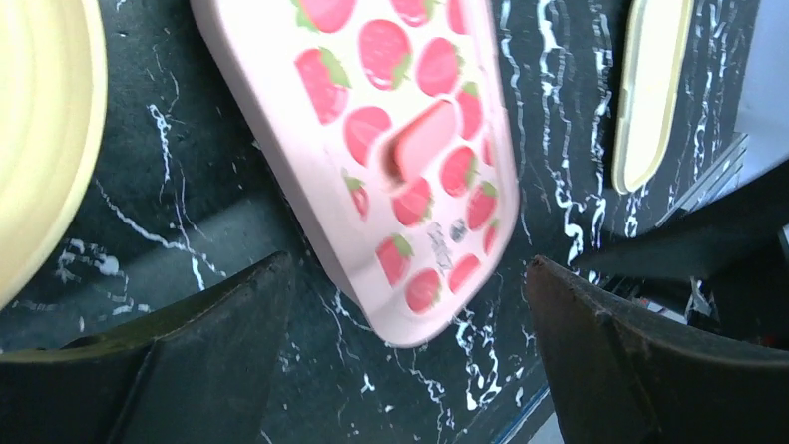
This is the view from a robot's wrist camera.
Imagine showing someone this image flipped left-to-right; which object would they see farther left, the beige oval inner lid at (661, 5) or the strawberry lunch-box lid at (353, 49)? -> The beige oval inner lid.
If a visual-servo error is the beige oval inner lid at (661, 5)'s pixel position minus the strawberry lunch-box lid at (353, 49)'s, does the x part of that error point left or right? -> Right.
